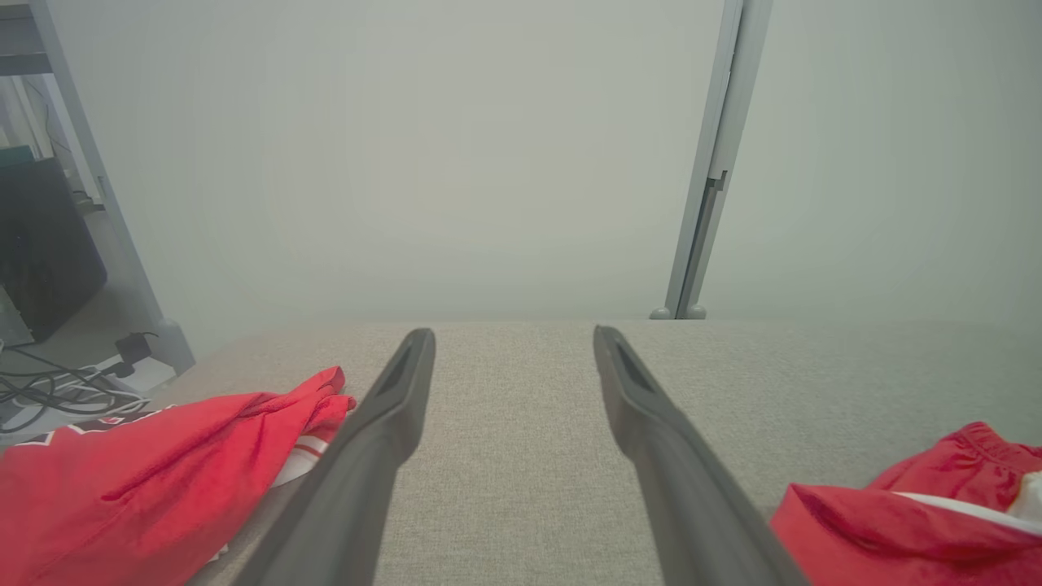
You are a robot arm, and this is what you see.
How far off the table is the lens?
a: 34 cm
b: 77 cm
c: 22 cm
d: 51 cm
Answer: c
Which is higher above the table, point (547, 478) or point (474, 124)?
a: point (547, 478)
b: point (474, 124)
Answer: b
